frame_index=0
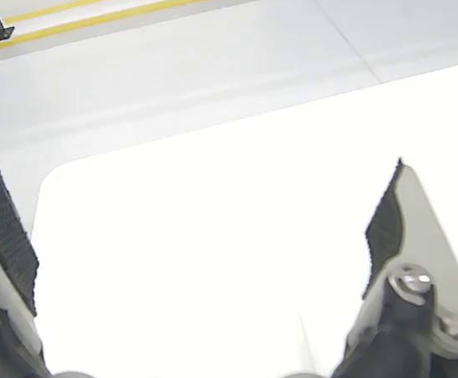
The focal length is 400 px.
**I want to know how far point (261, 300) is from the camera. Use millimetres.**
292

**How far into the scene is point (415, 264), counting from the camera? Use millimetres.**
97

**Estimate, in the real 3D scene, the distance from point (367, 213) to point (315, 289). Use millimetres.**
80

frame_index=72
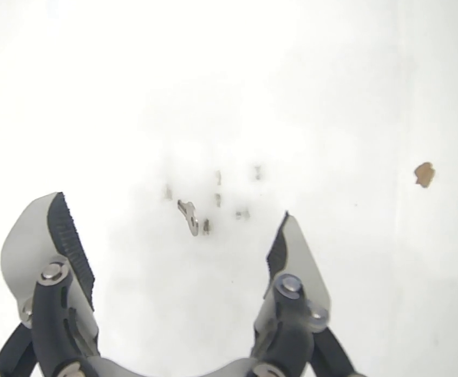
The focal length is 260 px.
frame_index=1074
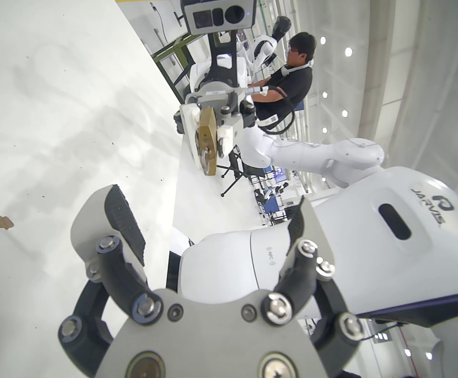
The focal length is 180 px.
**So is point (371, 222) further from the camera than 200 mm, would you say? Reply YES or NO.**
YES

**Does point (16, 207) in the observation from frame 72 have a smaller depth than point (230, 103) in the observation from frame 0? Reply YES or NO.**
YES

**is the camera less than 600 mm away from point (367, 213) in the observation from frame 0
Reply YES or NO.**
YES

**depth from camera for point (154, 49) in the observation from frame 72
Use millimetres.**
154

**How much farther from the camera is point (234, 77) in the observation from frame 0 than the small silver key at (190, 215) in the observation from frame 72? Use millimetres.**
1416

